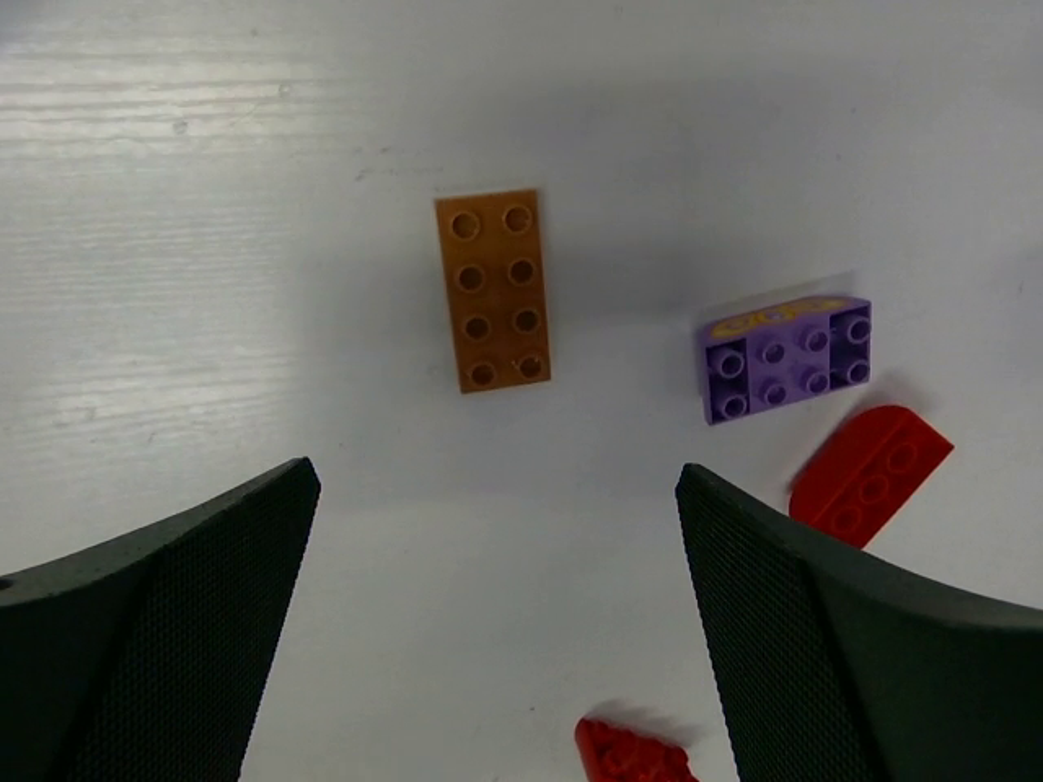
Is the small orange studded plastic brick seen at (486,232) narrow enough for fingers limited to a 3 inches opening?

yep

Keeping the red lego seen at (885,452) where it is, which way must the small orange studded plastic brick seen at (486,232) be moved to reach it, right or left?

right

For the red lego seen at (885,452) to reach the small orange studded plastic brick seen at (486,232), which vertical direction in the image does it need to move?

up

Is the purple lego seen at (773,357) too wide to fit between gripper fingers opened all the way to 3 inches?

nope

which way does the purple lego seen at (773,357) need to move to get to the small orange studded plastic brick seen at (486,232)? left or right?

left

